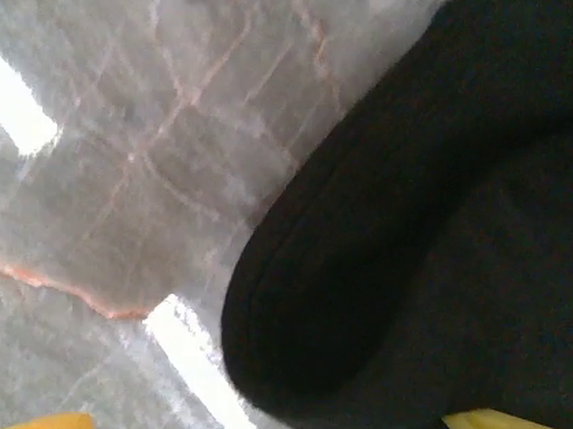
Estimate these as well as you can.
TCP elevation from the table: 22 millimetres
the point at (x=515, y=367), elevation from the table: 17 millimetres
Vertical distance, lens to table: 92 millimetres
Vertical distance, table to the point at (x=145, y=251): 0 millimetres
